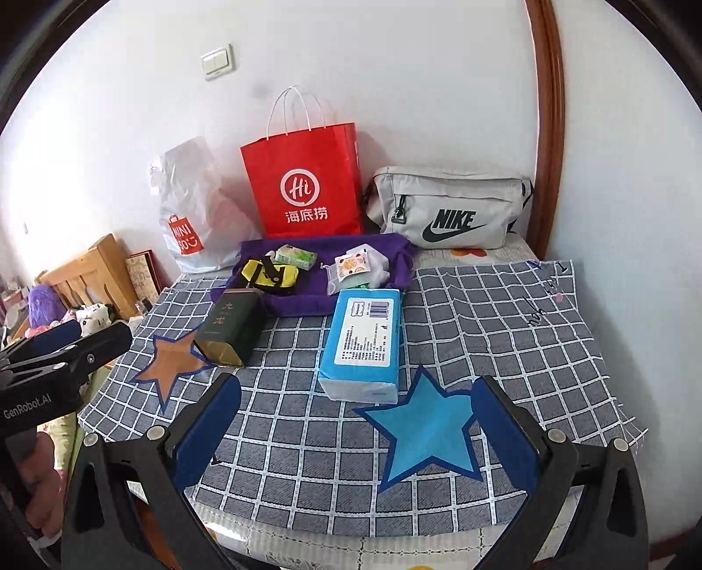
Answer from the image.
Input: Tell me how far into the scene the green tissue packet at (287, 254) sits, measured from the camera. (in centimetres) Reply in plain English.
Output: The depth of the green tissue packet at (287, 254) is 52.7 cm.
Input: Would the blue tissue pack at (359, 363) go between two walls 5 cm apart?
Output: no
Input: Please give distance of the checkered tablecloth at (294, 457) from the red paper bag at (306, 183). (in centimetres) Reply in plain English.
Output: The checkered tablecloth at (294, 457) and the red paper bag at (306, 183) are 49.5 cm apart.
